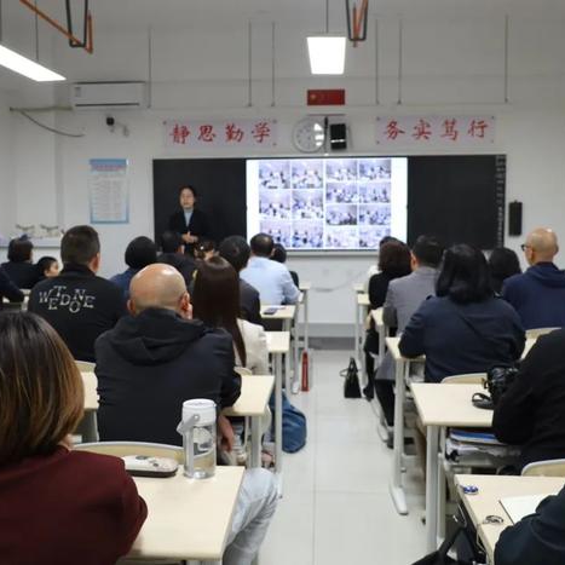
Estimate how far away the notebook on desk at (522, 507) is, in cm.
163.5
